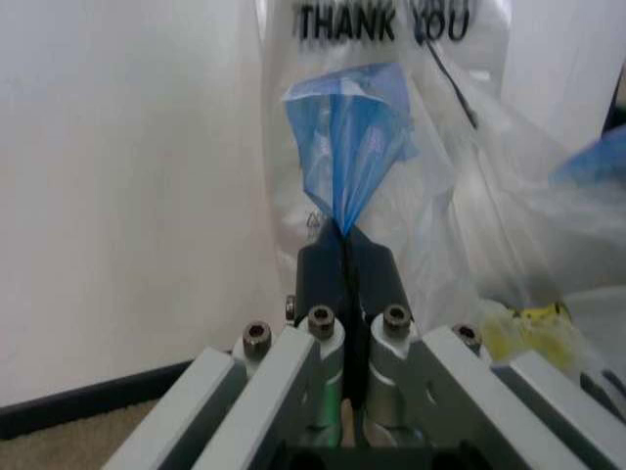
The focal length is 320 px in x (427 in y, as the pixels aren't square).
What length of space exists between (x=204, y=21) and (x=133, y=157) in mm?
166

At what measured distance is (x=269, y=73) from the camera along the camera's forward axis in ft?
1.278

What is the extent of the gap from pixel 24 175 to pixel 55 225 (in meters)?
0.058

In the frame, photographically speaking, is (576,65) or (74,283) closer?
(74,283)

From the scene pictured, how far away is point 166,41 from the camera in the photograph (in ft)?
1.286

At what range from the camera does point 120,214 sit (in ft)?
1.476

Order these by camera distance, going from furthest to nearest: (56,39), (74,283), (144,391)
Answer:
(144,391) > (74,283) > (56,39)

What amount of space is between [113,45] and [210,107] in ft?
0.396

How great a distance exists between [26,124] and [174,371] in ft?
1.142

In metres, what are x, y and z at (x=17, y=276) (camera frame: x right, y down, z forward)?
(-0.418, 0.042, 0.444)

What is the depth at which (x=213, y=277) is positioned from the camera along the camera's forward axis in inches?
20.55

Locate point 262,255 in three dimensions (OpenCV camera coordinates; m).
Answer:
(-0.084, 0.023, 0.531)

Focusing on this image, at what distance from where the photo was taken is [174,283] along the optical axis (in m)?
0.507

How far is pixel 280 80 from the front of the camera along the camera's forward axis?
40.1 centimetres

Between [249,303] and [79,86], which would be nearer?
[79,86]

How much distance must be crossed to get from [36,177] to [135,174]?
0.384 ft

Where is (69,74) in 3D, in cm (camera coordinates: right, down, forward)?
(-29.3, -14.6, 37.9)

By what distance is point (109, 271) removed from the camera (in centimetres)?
47.4

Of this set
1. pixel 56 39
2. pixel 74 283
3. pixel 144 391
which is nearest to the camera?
pixel 56 39

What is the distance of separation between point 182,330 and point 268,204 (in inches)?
9.38

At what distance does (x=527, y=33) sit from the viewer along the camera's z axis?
51.4 centimetres

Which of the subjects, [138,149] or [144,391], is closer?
[138,149]

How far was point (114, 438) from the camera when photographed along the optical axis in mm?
523
